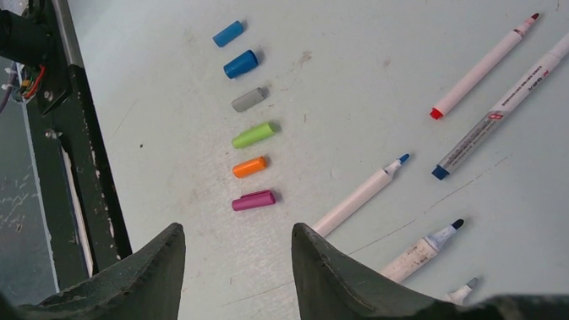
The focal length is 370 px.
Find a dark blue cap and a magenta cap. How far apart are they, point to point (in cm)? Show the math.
Dark blue cap: at (244, 63), depth ≈ 34.5 cm
Magenta cap: at (261, 199), depth ≈ 32.4 cm
Offset across the image ≈ 12.8 cm
Depth offset = 34.5 - 32.4 = 2.1 cm
Distance = √(offset across the image² + depth offset²) = √(12.8² + 2.1²) = 13.0 cm
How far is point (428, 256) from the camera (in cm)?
24.9
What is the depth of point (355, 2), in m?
0.305
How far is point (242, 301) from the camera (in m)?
0.335
